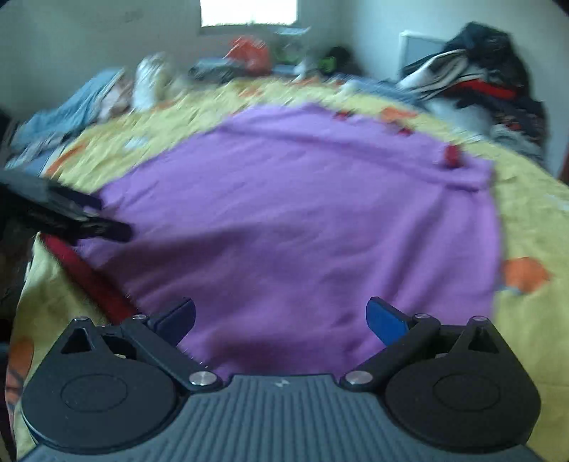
Along the viewing direction, how far away is the surface at (442, 154), in cm?
35.6
Tell me which of the surface at (229, 183) and the surface at (176, 89) is more distant from the lens.
surface at (176, 89)
how far is it the surface at (215, 167) to the surface at (442, 154)
I need it in cm.
34.8
